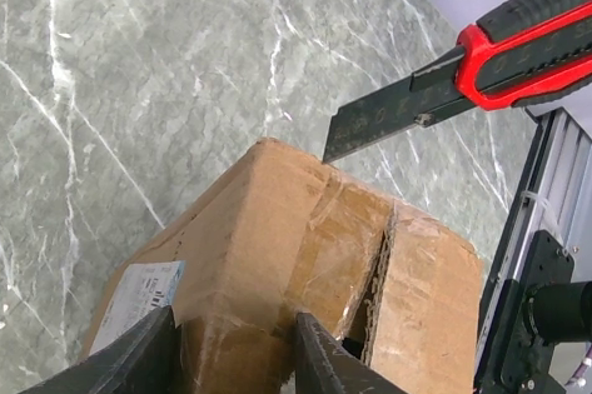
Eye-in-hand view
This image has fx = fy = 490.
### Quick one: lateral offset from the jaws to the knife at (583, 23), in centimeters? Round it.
right: 10 centimeters

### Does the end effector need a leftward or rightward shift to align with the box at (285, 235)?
right

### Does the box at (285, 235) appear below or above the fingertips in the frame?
above

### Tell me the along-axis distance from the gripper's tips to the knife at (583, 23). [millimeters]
54 millimeters

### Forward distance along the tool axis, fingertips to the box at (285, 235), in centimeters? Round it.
2 centimeters

